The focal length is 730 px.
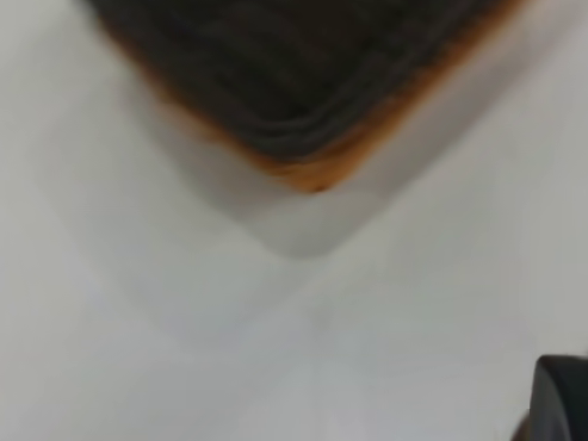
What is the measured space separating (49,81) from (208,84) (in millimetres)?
228

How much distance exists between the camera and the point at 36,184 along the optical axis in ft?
1.758

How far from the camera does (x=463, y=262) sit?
0.477 meters

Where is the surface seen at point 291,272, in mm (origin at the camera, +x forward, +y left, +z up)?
(487, 2, -35)

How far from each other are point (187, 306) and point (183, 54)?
168 millimetres

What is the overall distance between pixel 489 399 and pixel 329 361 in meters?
0.100

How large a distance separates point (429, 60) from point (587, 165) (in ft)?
0.515

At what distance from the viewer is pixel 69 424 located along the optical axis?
1.512 ft

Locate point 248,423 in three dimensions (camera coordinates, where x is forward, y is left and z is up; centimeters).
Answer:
(45.0, 2.8, -12.6)

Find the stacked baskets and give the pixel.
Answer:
(290, 45)

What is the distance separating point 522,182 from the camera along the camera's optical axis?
1.615ft

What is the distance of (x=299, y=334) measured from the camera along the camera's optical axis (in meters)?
0.470

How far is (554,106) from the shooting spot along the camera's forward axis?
0.512m

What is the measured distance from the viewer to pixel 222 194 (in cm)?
51.6

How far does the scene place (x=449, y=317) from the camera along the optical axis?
46.3 cm
